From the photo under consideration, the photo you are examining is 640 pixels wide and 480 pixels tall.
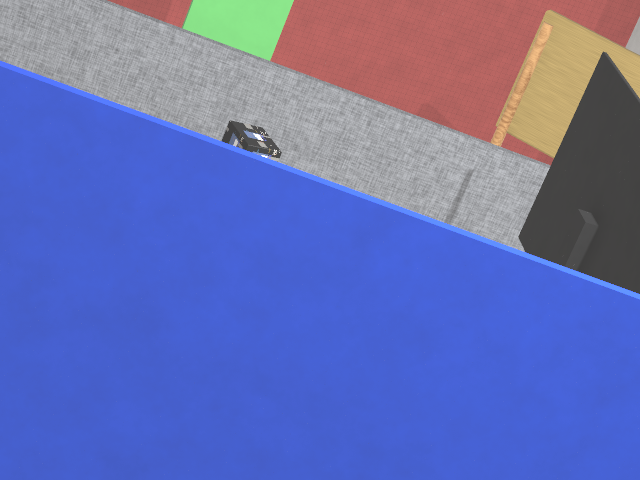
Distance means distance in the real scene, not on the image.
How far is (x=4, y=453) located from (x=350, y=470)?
1.563ft

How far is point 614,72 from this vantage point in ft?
11.407

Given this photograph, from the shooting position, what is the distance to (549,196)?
11.805 ft

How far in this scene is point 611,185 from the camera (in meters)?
3.337

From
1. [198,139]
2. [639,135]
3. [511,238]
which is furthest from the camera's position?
[511,238]

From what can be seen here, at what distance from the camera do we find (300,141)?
4042mm

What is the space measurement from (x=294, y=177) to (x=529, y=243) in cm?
105.2

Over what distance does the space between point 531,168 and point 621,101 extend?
667mm

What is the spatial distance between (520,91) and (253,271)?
8.009ft

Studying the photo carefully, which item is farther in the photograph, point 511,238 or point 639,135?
point 511,238

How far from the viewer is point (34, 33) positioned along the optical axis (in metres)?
3.960

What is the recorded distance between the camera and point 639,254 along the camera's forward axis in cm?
314.4

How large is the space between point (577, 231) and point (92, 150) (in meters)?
1.009

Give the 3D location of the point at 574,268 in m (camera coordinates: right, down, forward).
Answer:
(0.418, 0.047, 3.357)

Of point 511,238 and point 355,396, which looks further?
point 511,238

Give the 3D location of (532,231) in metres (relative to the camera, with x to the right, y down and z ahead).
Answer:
(0.377, -0.015, 3.627)

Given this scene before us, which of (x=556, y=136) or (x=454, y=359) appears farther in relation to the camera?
(x=556, y=136)

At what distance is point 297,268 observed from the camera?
8.871 ft

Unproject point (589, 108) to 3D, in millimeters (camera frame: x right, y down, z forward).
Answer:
(467, -228, 3539)

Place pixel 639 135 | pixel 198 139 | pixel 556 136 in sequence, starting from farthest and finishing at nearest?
pixel 556 136 > pixel 639 135 > pixel 198 139

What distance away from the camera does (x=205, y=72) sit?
398.9 cm

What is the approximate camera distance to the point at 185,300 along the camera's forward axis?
8.928ft

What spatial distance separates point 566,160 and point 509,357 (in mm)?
889
